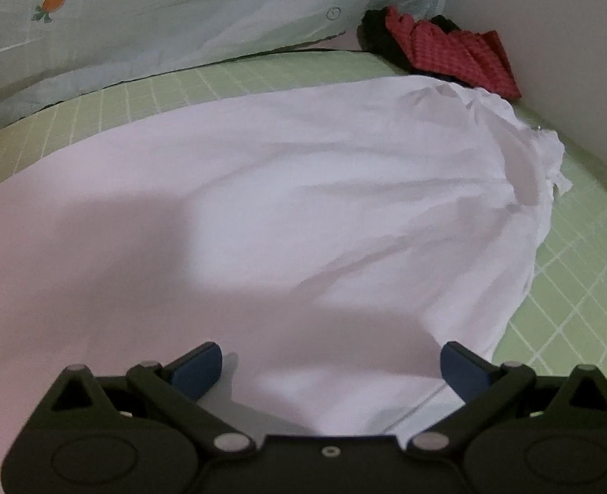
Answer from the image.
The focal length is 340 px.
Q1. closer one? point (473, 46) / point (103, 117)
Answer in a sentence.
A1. Point (103, 117) is the nearer one.

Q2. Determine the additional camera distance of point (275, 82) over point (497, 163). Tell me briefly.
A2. by 14.4 centimeters

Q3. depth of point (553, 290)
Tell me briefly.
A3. 21.8 centimeters, roughly.

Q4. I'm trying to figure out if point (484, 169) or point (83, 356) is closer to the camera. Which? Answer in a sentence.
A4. Point (83, 356) sits closer.

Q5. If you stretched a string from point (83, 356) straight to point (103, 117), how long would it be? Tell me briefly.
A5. Around 31.3 centimeters.

